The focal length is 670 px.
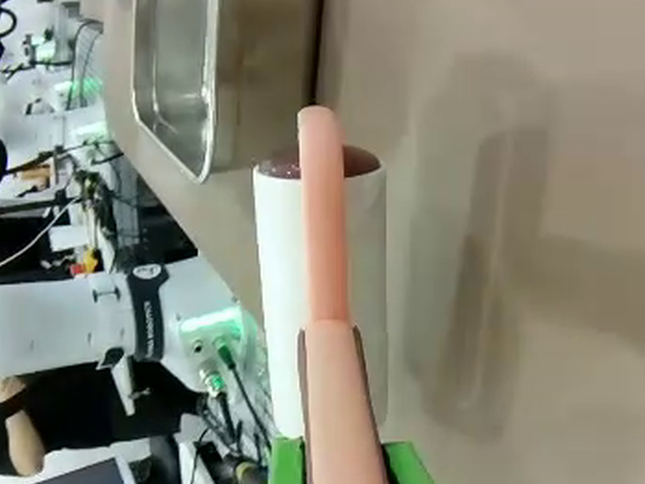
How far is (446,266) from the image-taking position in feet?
0.83

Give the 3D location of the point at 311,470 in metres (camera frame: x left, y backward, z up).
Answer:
(0.003, -0.130, -0.046)

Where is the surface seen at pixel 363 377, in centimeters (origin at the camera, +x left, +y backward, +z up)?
(-0.9, -15.5, -3.2)

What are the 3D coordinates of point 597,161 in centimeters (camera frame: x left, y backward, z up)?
(-7.9, -18.3, 2.5)

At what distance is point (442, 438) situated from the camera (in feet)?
0.87

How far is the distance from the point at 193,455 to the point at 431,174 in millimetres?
1013

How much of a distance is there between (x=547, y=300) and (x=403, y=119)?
3.96 inches

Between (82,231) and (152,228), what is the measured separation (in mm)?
527

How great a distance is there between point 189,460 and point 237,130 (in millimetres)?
977

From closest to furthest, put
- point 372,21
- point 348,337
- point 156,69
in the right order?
point 348,337 < point 372,21 < point 156,69

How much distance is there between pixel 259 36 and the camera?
30.0cm

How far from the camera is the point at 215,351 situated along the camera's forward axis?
2.819 ft

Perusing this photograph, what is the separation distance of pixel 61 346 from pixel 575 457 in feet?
2.31

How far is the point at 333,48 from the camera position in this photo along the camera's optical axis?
0.32m

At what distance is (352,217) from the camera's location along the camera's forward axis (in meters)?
0.21

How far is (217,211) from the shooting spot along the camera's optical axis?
1.623ft

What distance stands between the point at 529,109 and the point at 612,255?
2.19 inches

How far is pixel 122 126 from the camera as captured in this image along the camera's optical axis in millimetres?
803

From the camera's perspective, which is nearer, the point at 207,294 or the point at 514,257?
the point at 514,257

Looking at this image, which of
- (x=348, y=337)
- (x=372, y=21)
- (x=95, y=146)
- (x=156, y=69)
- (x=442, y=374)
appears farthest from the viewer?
(x=95, y=146)

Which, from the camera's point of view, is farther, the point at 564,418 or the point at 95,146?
the point at 95,146

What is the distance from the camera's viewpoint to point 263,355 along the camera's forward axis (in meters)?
0.85
